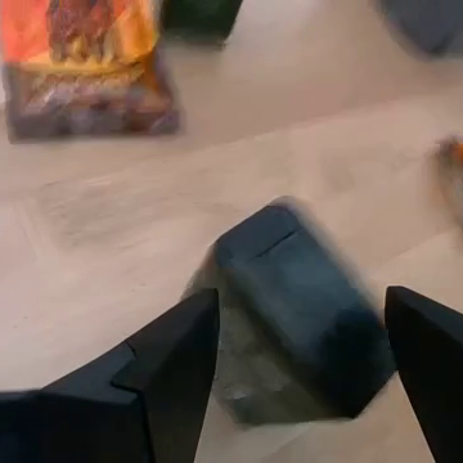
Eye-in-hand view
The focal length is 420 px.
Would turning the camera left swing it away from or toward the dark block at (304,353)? away from
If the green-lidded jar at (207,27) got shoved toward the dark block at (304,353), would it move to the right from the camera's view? yes
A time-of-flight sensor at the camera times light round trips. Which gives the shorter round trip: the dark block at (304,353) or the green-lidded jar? the dark block
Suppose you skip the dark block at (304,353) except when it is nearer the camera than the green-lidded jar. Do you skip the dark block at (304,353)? no
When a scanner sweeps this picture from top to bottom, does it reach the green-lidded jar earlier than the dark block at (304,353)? yes
